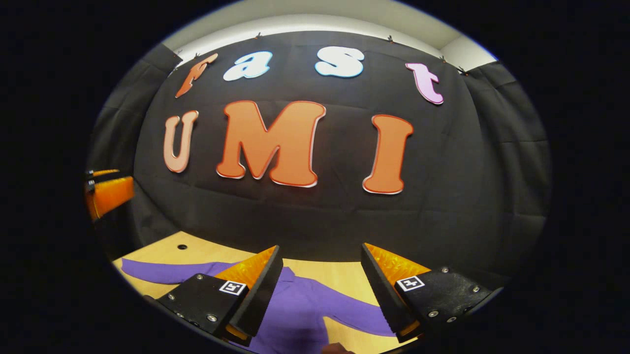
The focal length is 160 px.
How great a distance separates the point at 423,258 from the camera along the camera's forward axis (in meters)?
0.622

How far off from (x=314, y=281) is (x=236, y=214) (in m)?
0.444

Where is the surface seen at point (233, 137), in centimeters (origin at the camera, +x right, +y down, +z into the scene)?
(-32.1, -19.3, 53.5)

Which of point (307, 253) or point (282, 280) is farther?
point (307, 253)

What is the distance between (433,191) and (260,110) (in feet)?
2.721

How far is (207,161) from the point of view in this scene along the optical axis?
1.824 feet

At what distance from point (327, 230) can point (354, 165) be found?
1.003 ft

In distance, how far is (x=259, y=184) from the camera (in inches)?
22.45

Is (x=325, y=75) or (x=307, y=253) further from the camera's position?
(x=307, y=253)

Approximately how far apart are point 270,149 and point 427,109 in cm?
71.4

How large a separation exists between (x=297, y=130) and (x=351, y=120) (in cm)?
20.2

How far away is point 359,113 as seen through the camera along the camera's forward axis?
1.726 ft

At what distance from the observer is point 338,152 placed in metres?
0.549

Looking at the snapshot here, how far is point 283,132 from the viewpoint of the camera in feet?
1.746

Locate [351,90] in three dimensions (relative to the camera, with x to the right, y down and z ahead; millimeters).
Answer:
(139, -404, 515)

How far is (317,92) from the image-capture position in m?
0.518

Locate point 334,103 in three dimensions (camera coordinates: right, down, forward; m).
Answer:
(0.068, -0.326, 0.523)

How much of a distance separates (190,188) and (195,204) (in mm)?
92

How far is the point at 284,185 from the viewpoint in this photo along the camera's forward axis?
57.0cm

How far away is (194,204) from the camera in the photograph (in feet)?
1.888
